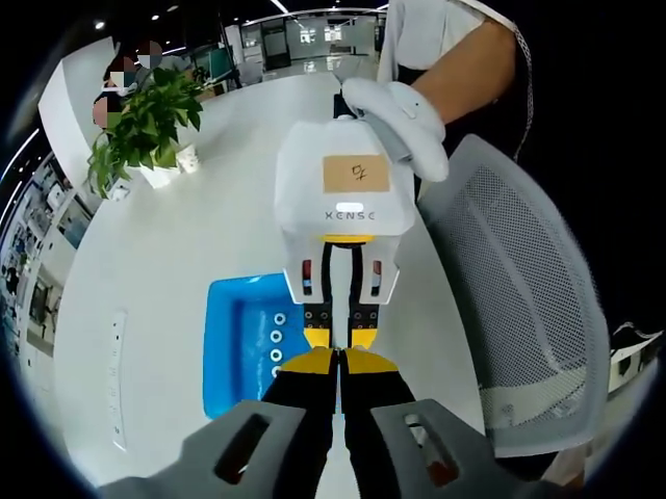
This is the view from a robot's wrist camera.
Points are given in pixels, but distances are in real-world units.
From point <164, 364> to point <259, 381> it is 16.6 cm.
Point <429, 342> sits 23.5 cm from the camera.
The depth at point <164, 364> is 21.7 cm.
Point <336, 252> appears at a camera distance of 31.7 cm.
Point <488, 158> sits 23.6 cm from the camera.
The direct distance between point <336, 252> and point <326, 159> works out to 23.9 cm.
